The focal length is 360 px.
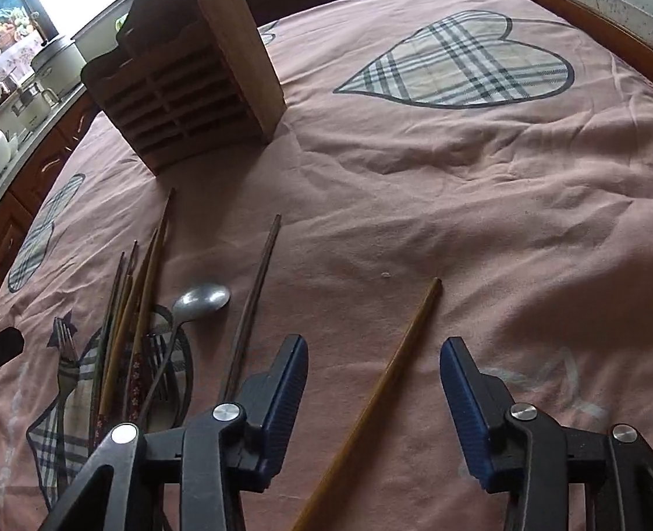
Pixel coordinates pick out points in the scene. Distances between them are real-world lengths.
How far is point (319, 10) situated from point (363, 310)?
0.564 metres

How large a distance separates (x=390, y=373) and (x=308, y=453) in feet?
0.158

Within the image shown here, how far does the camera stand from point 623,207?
4.85 inches

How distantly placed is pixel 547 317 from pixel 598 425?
0.158ft

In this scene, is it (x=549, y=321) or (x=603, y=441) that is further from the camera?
(x=549, y=321)

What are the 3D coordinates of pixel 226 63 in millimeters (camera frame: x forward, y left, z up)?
(222, 76, 142)

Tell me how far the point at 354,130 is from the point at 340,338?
0.508ft

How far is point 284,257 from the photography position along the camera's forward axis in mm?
193

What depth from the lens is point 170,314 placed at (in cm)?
20.4

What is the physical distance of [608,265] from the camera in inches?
4.41

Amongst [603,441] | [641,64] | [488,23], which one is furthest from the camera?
[488,23]

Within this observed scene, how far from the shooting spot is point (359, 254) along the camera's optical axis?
6.77 inches

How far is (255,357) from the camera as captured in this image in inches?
6.59

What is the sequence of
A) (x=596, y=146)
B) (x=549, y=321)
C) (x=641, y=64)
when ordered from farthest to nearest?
(x=641, y=64), (x=596, y=146), (x=549, y=321)

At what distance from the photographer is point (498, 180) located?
167 mm

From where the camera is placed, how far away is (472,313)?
0.133 meters

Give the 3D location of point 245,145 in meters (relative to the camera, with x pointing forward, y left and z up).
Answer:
(0.285, 0.070, 0.099)

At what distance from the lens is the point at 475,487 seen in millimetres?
99

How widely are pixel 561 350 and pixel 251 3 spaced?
145.2 centimetres

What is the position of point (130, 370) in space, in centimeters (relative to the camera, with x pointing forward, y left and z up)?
(19.1, 12.2, -6.5)

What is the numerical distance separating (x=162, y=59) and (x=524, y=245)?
0.890ft

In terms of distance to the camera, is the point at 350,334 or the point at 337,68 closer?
the point at 350,334

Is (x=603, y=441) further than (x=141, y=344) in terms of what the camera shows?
No
